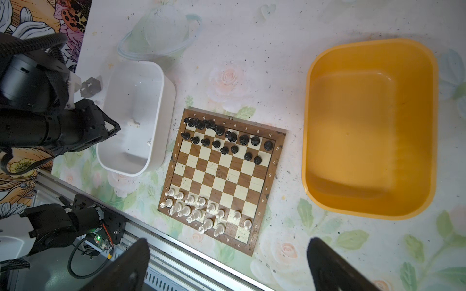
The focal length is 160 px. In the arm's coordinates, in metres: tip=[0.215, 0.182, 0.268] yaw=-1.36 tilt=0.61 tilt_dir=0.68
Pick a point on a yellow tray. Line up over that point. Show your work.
Yellow tray: pixel (306, 125)
Going straight down, the gripper lands at: (264, 189)
Offset right in the picture ≈ 0.074 m
Offset up in the picture ≈ 0.104 m
Picture right, in the arm's axes = (cos(yaw), sin(yaw)) = (cos(-1.36), sin(-1.36)) = (0.209, -0.978)
Picture up, in the arm's axes = (-sin(yaw), cos(yaw)) = (0.978, 0.209)
Move = offset right × picture right + offset up × picture up = 0.074 × (0.209, -0.978) + 0.104 × (0.978, 0.209) = (0.117, -0.051) m
New position = tip + move = (0.215, 0.182) + (0.117, -0.051) = (0.332, 0.131) m
Length of the move = √(0.117² + (-0.051)²) = 0.128 m
Already lined up (within 0.02 m)? 0.128 ≥ 0.02, so no
